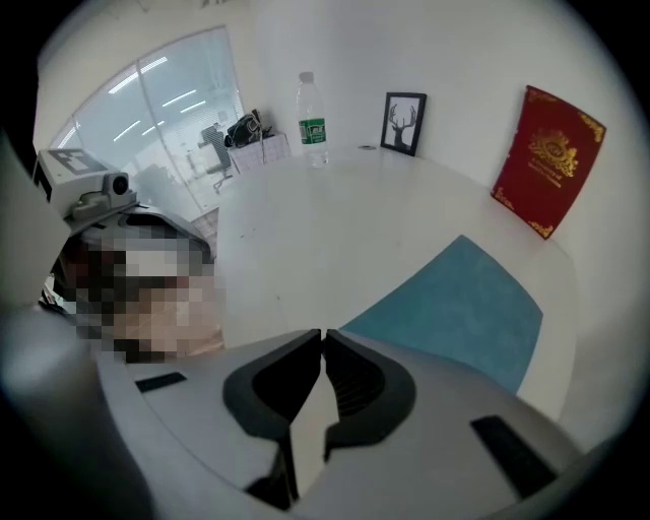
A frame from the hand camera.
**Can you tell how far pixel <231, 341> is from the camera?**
Somewhere near 127 mm.

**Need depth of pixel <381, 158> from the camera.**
Around 386 mm.

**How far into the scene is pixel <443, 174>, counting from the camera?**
Roughly 308 mm.

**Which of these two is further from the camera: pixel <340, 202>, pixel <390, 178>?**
Pixel <390, 178> is further away.

